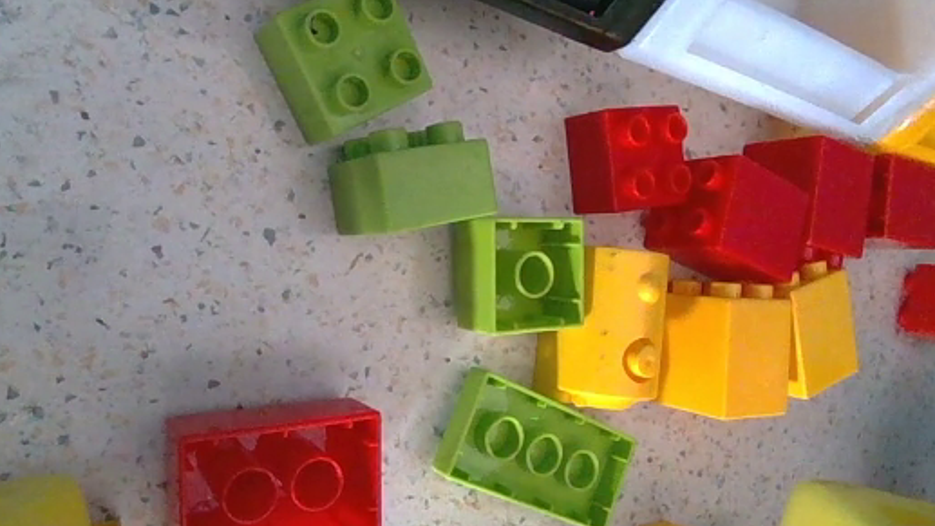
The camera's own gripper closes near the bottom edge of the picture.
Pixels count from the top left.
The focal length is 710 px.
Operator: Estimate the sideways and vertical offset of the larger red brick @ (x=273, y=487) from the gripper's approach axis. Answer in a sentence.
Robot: To line the gripper up with the larger red brick @ (x=273, y=487) in its own frame, it should move 3.6 cm to the left and 4.9 cm down.
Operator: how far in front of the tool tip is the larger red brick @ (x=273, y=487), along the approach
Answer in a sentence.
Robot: In the pointing direction, the distance still to close between the jaws and the larger red brick @ (x=273, y=487) is 5.2 cm.
